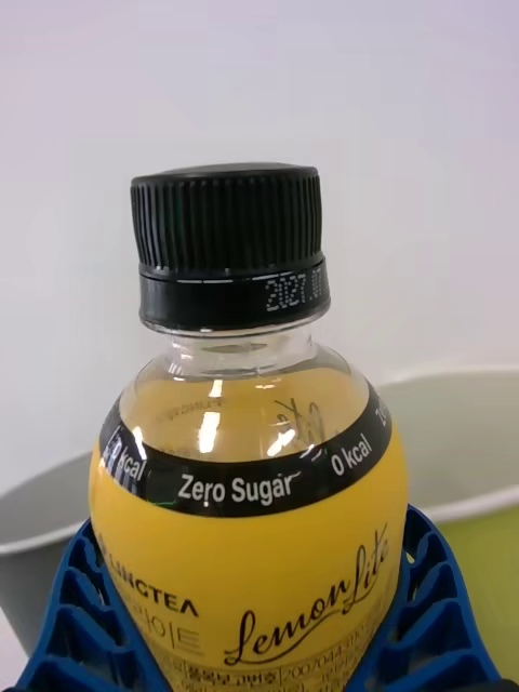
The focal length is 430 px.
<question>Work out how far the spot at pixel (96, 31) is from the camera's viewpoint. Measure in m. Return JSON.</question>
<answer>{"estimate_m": 0.383}</answer>
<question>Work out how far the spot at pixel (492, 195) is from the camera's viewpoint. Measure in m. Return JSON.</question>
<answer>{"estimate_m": 0.356}</answer>
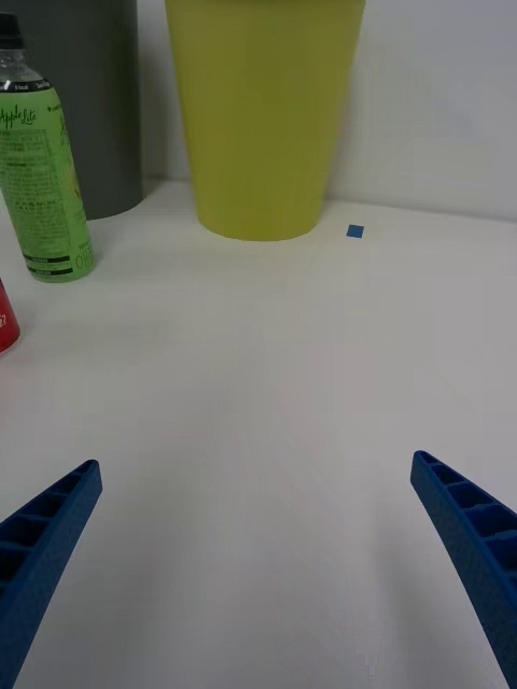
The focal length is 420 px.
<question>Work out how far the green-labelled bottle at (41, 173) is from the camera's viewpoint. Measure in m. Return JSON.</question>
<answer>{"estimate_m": 0.348}</answer>
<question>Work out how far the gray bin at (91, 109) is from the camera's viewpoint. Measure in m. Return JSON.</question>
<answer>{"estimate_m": 0.450}</answer>
